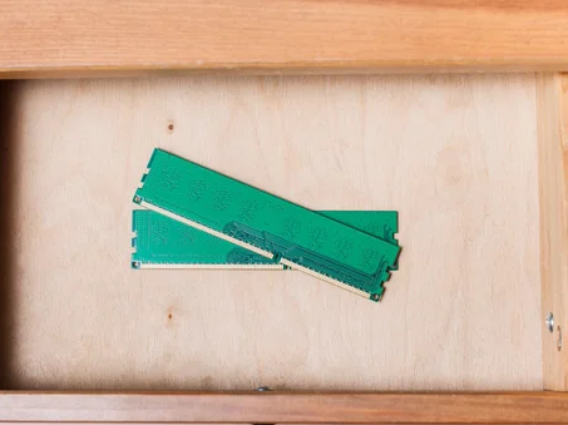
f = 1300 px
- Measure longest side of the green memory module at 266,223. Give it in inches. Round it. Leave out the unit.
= 5
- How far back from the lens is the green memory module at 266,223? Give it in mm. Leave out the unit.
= 661
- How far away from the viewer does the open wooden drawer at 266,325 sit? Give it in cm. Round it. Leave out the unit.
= 66
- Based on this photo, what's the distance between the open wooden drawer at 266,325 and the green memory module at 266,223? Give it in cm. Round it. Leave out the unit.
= 5
